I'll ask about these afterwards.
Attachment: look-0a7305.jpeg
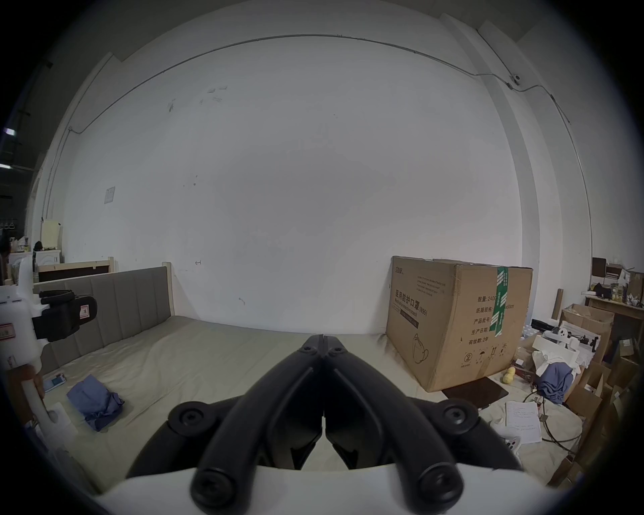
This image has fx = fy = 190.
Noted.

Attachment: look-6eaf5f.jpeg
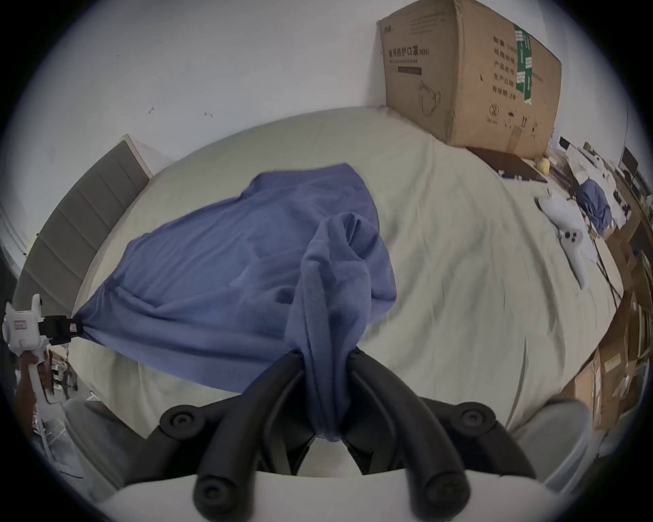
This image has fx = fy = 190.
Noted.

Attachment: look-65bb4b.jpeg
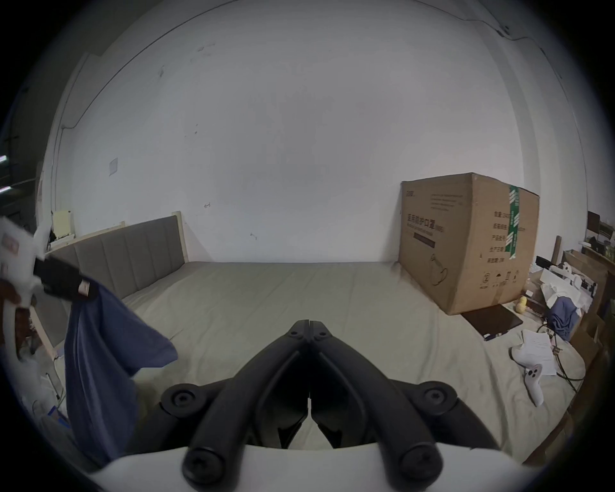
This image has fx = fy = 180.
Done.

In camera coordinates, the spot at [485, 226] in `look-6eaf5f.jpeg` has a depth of 9 inches.
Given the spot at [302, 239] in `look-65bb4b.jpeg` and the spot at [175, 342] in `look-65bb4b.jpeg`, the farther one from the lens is the spot at [302, 239] in `look-65bb4b.jpeg`.
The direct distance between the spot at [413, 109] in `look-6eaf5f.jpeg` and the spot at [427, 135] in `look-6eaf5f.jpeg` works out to 8 inches.
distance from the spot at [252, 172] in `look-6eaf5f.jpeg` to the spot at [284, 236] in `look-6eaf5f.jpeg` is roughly 11 inches
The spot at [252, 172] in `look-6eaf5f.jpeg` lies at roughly 17 inches from the camera.
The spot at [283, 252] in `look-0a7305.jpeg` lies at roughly 44 inches from the camera.
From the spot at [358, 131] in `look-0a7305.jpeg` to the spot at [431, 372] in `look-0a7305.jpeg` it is 55 inches.
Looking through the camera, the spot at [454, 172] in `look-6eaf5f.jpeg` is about 13 inches away.
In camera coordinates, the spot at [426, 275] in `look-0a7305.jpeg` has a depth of 28 inches.
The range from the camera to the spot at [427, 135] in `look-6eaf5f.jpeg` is 18 inches.
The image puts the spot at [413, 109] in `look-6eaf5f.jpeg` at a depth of 21 inches.
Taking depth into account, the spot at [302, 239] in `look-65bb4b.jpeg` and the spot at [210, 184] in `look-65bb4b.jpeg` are 28 inches apart.
